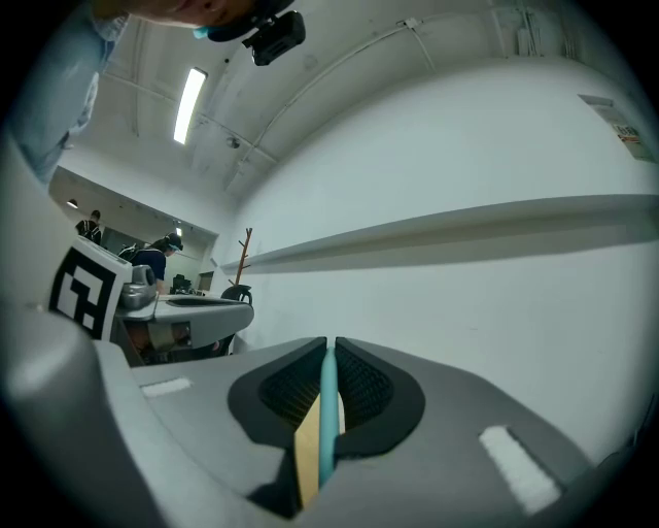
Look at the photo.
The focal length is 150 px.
Seen from the camera, point 288,299 lies at a depth of one thousand one hundred forty-eight millimetres.
Point 322,205 lies at roughly nine hundred fifty-six millimetres from the camera.
The estimated distance from point 322,205 to point 288,299 is seven hundred twenty-six millimetres.
Subtracting the depth of point 430,253 from that of point 232,217 gives two thousand four hundred twenty-five millimetres.
Point 394,150 has a depth from the camera of seven hundred four millimetres.
From point 232,217 to point 263,233 it is two thousand two hundred seventy-two millimetres.
